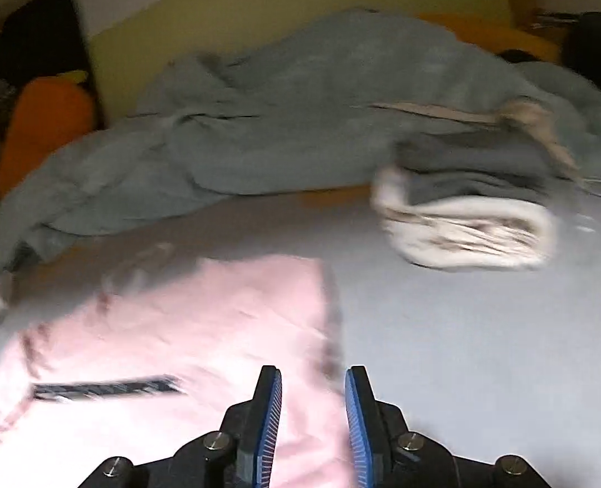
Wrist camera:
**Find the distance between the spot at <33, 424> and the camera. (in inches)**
8.9 inches.

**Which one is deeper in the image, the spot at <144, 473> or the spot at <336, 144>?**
The spot at <336, 144>.

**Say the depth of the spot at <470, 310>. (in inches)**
9.6 inches.

